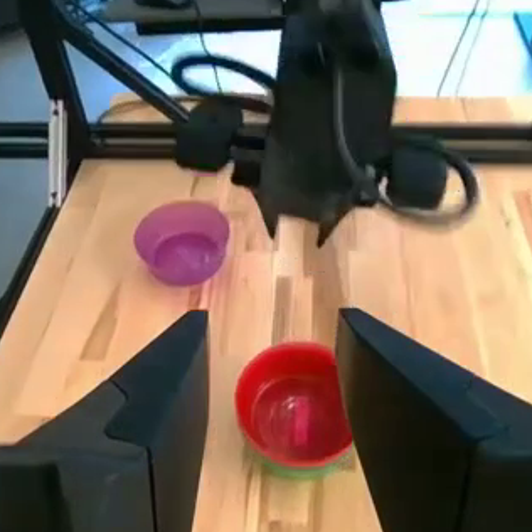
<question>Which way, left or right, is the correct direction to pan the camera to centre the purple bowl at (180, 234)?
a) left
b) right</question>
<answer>a</answer>
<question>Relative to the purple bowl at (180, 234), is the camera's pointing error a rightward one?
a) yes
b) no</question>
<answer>a</answer>
